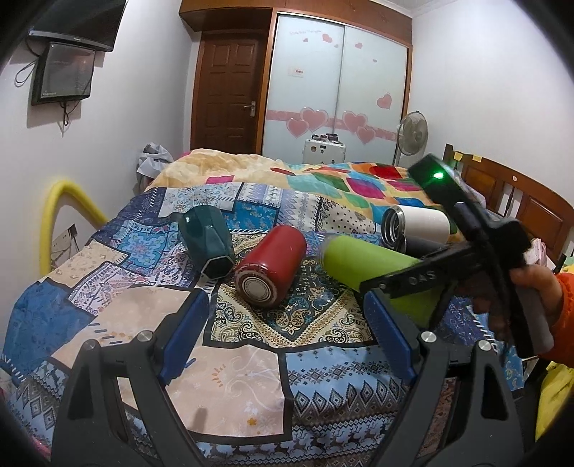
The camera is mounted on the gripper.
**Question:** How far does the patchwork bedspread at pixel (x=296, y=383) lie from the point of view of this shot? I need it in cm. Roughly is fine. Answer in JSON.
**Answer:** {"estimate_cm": 15}

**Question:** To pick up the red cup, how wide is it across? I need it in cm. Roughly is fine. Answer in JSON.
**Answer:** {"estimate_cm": 6}

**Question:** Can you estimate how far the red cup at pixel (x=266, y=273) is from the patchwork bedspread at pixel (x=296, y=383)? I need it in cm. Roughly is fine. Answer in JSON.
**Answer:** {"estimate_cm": 11}

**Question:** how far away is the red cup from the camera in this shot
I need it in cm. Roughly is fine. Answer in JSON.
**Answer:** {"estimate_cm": 21}

